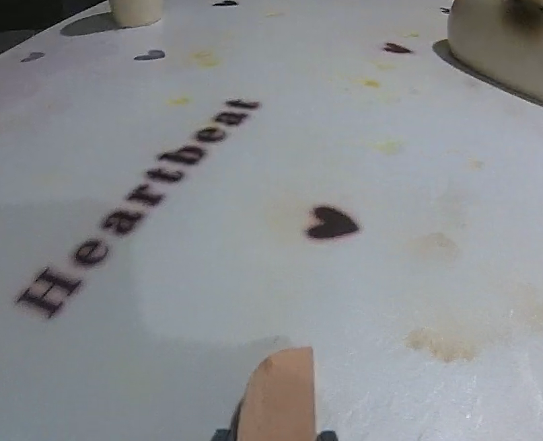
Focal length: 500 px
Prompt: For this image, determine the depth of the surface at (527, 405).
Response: Roughly 6.8 in.

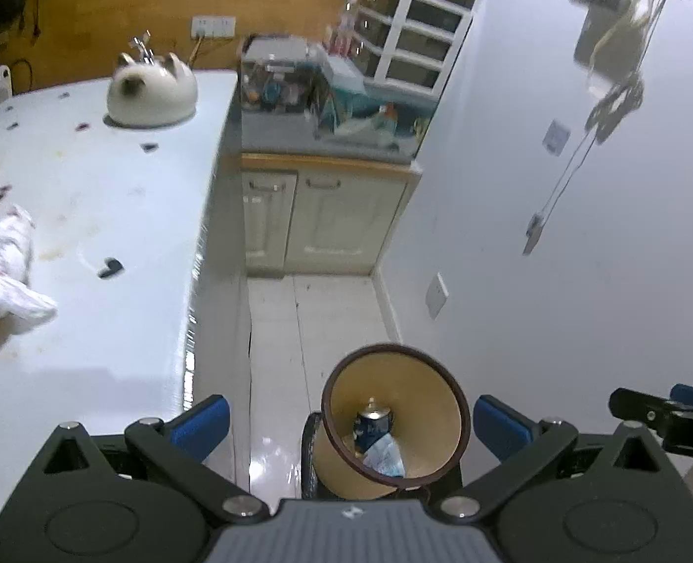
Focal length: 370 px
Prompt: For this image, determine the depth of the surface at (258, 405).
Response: Roughly 40.5 in.

